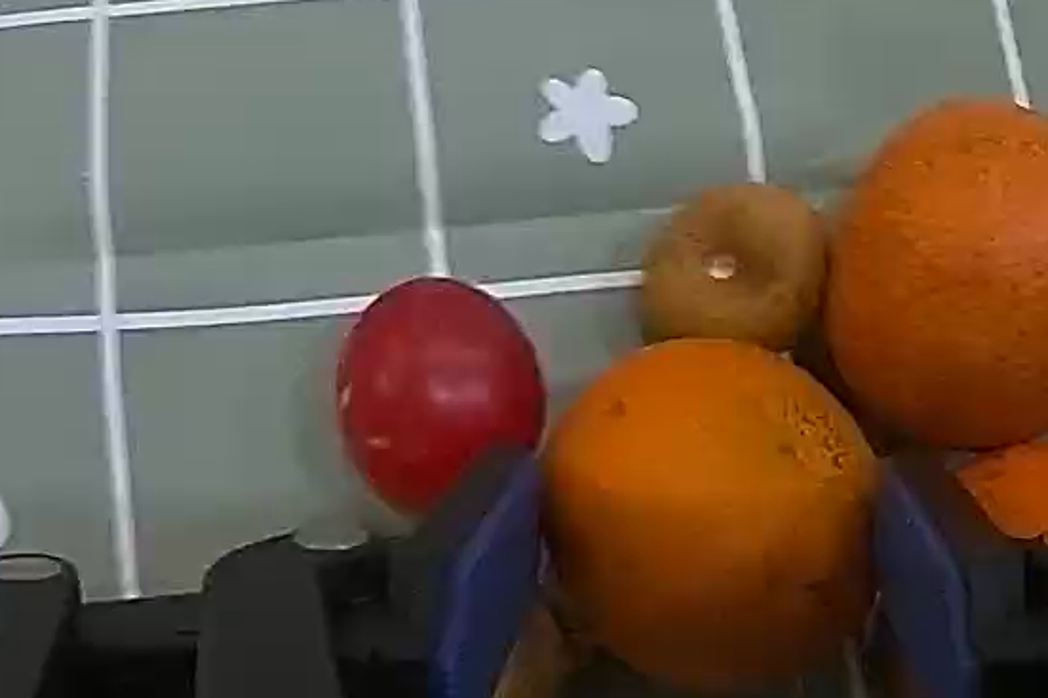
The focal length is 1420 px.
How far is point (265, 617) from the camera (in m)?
0.09
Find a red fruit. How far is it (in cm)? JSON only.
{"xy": [432, 383], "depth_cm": 16.7}
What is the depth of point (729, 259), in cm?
18.4
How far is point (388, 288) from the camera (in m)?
0.19
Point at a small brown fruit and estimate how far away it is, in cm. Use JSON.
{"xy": [738, 261], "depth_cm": 18.3}
